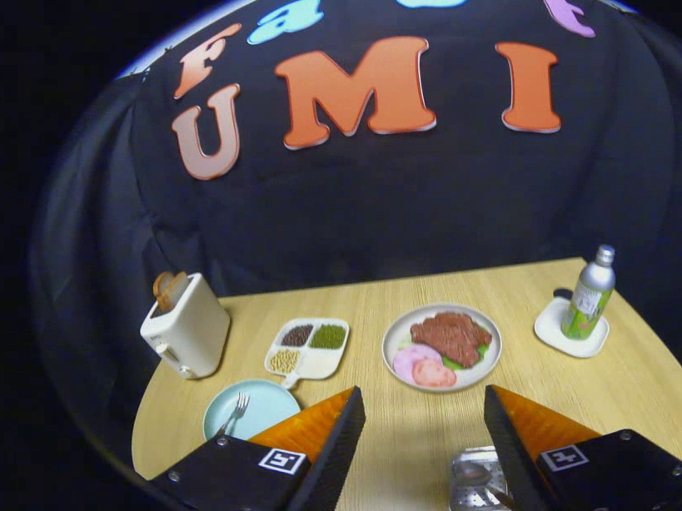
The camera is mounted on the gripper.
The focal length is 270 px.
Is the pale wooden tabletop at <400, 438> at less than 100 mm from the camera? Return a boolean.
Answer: False
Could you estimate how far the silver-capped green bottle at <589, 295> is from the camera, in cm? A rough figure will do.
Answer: 28 cm.
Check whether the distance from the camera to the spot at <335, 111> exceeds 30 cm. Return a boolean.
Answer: True
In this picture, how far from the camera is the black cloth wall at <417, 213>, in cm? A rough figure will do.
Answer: 65 cm.
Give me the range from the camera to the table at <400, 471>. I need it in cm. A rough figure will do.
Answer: 24 cm.
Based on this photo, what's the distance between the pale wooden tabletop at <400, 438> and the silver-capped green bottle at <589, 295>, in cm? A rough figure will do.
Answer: 38 cm.
